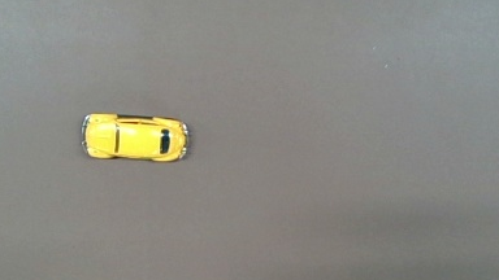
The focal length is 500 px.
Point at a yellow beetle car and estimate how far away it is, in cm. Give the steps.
Location: (112, 135)
Endpoints: (82, 134), (188, 140)
Apparent span = sqrt((188 - 82)**2 + (140 - 134)**2) = 106 px
Actual span ~ 11.1 cm
Depth = focal length * actual span / apparent span = 500 * 11.1 / 106 = 52.4 cm
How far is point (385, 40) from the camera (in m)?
0.54
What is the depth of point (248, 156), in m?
0.56
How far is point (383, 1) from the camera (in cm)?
52.9
